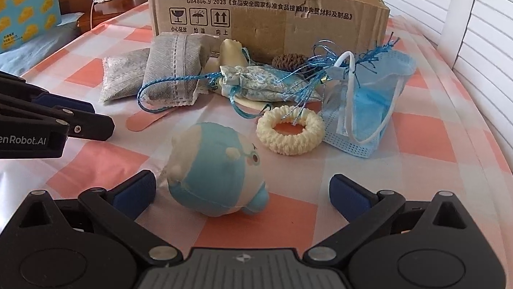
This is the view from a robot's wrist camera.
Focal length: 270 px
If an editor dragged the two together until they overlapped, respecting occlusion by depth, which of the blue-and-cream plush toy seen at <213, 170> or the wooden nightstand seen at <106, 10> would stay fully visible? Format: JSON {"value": "the blue-and-cream plush toy"}
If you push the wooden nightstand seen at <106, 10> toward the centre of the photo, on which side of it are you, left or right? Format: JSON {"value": "left"}
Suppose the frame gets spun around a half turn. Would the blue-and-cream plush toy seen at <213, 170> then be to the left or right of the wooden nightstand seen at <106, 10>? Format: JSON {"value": "left"}
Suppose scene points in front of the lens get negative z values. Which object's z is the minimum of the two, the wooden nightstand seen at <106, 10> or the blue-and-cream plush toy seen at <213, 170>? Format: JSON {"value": "the wooden nightstand"}
